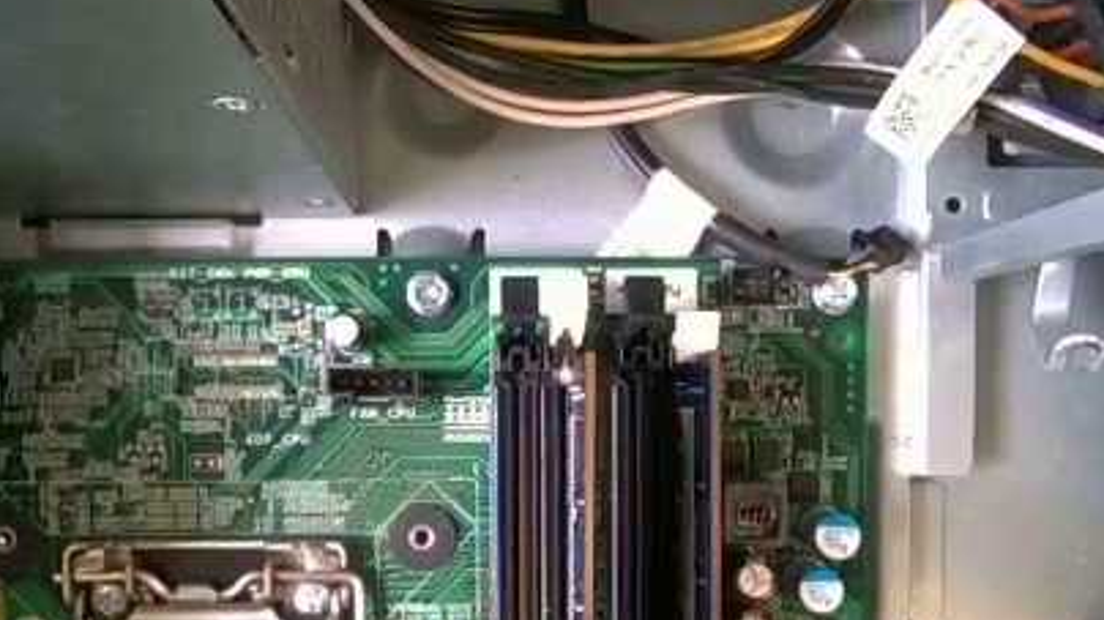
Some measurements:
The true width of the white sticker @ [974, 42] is 12 millimeters.
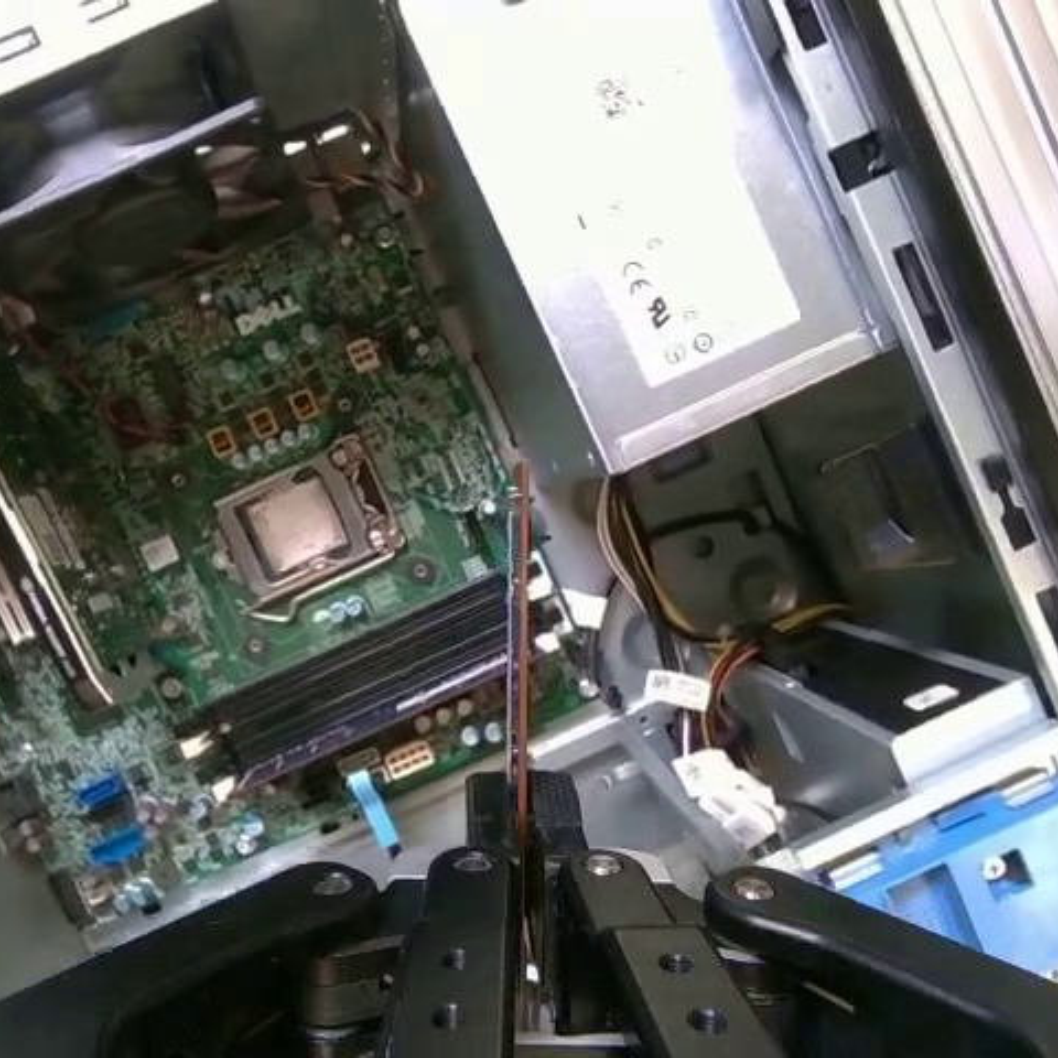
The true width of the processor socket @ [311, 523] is 67 millimeters.
